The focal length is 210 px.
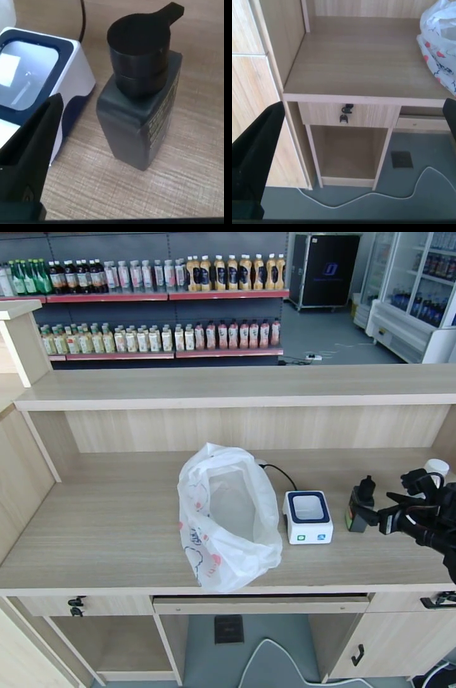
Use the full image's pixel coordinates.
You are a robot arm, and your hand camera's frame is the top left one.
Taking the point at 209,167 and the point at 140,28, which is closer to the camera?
the point at 140,28

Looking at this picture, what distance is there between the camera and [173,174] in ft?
0.631

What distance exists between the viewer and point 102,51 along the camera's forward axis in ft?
0.937

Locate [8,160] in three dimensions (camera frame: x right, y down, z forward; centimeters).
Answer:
(-3.8, 1.8, 8.0)

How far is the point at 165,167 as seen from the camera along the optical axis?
19.7cm

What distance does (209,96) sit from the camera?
229 millimetres

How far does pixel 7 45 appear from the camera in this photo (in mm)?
217

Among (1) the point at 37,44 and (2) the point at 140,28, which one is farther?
(1) the point at 37,44

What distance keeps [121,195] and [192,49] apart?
20.0 centimetres

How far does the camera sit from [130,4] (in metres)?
0.333

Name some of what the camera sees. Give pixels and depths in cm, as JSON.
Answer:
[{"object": "black pump bottle", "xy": [141, 104], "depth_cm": 11.6}, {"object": "white barcode scanner", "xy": [19, 78], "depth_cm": 20.1}]

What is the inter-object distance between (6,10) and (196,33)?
0.846ft

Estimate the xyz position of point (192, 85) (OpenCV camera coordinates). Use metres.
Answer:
(0.095, -0.031, 0.239)

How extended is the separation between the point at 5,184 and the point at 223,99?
0.223 m

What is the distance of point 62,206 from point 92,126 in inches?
3.25

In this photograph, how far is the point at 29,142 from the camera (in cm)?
8.7

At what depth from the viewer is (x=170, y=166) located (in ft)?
0.645

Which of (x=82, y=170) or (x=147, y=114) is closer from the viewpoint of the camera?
(x=147, y=114)
